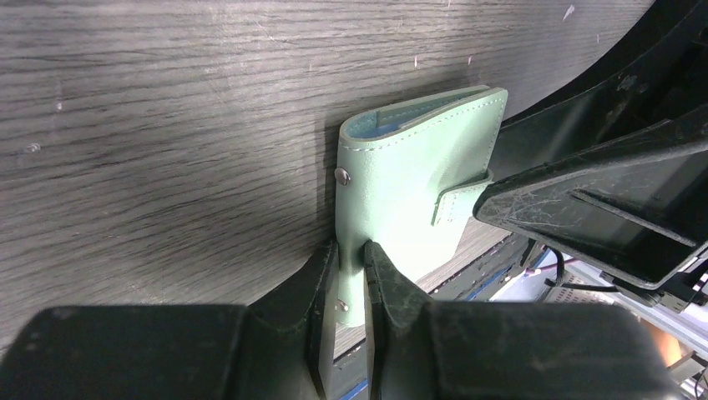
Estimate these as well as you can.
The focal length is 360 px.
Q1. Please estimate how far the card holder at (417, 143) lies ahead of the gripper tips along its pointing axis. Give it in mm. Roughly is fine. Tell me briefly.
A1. Around 10 millimetres to go.

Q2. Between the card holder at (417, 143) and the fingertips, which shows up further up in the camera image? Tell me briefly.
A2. The card holder at (417, 143) is further up in the camera image.

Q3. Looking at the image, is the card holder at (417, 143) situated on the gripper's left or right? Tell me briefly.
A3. I'd say right.

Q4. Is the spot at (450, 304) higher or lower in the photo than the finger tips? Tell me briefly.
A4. The spot at (450, 304) is lower in the photo.

